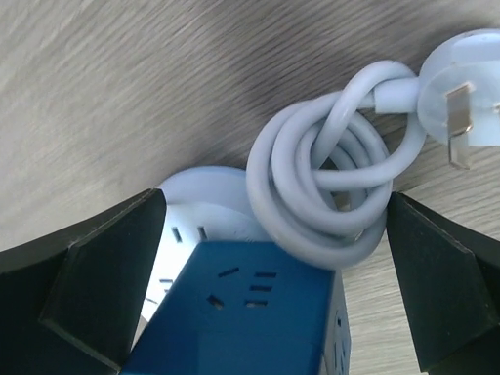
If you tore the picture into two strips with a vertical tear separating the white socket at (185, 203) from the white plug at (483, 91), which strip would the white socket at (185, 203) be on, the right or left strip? left
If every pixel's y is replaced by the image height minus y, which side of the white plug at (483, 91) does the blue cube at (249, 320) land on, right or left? left
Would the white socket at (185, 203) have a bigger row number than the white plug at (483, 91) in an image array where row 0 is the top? yes
